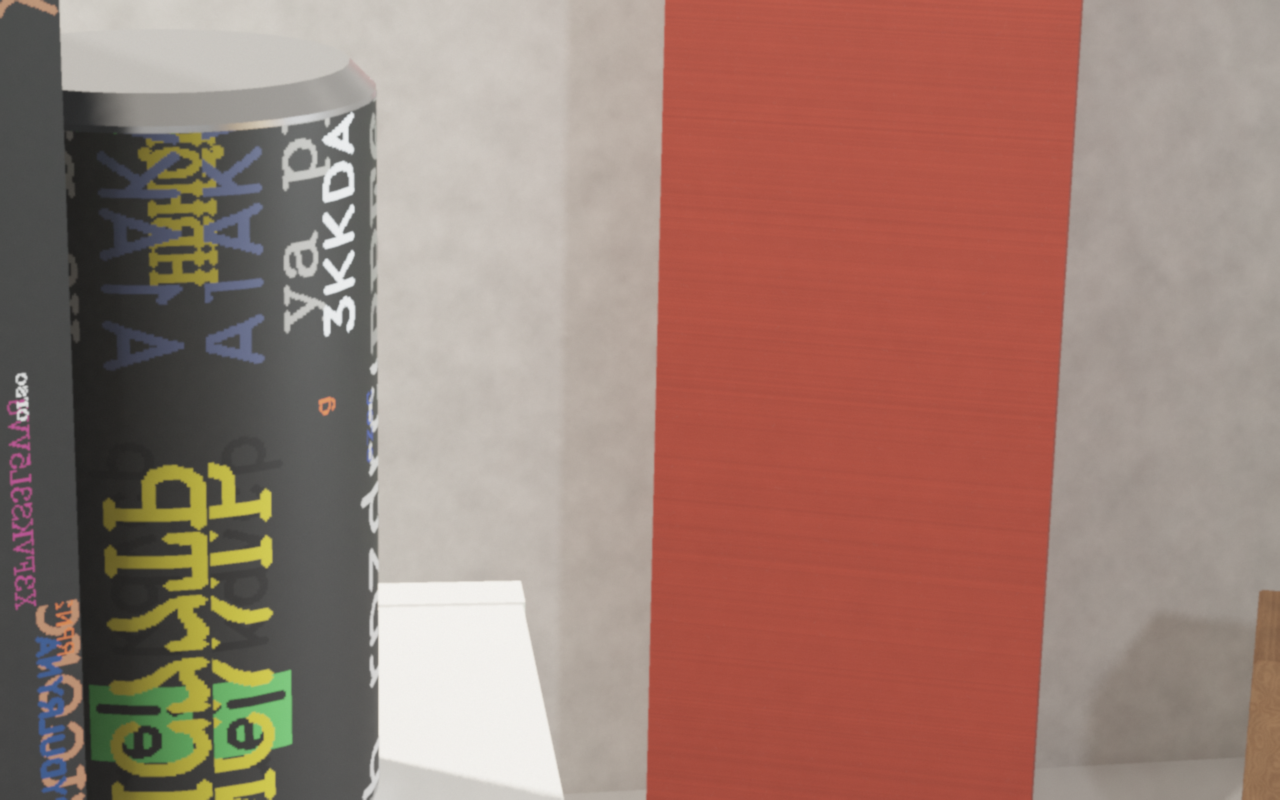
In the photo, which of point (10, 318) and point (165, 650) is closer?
point (10, 318)

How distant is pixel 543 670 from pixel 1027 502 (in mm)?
783

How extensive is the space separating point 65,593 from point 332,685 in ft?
0.22

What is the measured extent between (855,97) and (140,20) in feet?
2.79

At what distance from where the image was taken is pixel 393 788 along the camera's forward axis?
0.48 m

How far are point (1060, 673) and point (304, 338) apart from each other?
339.9 centimetres

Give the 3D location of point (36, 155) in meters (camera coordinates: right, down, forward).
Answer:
(-0.077, -0.031, 0.372)

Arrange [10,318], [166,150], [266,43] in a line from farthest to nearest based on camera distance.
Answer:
[266,43] → [166,150] → [10,318]

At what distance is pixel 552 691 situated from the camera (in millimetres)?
3637

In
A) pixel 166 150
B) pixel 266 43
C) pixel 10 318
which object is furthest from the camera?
pixel 266 43

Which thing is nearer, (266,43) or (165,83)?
(165,83)

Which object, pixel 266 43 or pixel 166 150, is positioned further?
pixel 266 43

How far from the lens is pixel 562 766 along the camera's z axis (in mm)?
3668

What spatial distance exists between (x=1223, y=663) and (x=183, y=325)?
3494 mm

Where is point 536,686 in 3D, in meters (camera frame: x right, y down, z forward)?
(-0.019, 0.052, 0.527)

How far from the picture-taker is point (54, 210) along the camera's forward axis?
0.38 metres

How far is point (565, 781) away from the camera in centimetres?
367.4

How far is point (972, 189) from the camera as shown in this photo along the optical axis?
3022 mm

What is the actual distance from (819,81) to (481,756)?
8.433ft

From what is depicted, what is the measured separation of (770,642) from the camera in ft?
10.52

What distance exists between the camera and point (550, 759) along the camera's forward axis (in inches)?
19.50

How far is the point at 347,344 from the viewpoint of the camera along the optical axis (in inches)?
17.23

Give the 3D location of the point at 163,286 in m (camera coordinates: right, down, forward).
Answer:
(-0.068, -0.016, 0.416)
